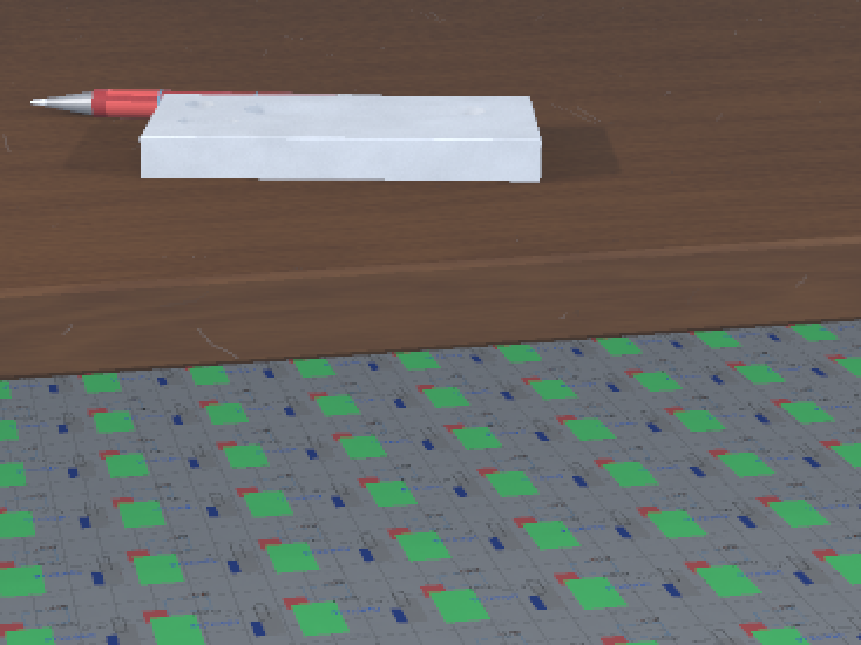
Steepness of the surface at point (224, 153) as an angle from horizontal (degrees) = 90
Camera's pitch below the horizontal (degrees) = 19
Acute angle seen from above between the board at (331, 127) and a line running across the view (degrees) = 1
